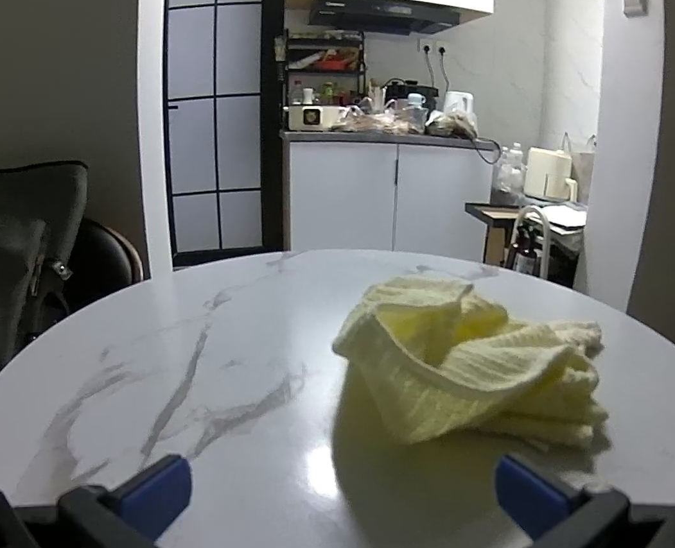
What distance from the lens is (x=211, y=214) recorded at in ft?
8.418

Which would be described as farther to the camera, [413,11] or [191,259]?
[191,259]

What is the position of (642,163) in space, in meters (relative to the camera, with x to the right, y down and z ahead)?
(0.772, -0.312, 1.015)

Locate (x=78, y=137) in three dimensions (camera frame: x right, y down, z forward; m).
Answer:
(-0.465, -0.265, 0.747)

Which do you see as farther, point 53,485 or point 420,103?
point 420,103

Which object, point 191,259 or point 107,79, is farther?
point 191,259

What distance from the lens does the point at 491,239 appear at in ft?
5.905

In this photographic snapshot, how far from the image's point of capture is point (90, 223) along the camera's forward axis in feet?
2.453

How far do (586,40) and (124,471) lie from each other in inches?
107.62

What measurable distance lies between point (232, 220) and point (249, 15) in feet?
3.778

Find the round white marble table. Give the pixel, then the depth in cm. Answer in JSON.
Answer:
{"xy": [194, 369], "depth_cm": 30.2}

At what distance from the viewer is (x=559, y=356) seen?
24.7cm

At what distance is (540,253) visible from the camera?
4.441 ft

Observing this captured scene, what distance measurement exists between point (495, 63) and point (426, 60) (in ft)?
1.365

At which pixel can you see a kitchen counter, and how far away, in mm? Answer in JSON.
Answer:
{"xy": [385, 137], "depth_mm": 2024}

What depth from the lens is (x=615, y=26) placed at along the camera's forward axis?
1.019 m

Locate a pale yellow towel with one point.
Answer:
(467, 366)

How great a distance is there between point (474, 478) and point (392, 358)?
77 millimetres

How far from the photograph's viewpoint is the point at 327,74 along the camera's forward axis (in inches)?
90.03

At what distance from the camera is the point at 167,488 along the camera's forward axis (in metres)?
0.115
